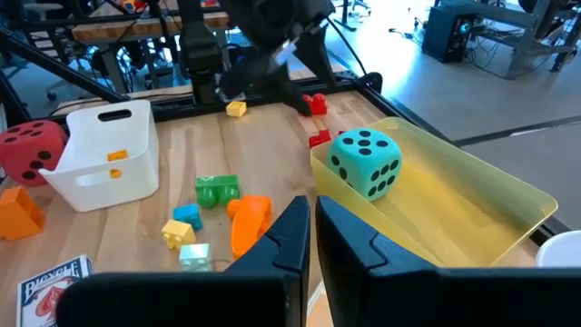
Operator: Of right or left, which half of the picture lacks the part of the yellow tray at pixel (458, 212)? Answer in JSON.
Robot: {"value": "left"}
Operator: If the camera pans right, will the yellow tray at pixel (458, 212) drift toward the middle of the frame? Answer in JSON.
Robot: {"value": "yes"}
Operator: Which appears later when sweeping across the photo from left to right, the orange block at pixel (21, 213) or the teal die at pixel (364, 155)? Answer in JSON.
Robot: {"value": "the teal die"}
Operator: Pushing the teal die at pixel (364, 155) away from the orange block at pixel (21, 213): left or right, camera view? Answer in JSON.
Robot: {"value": "right"}
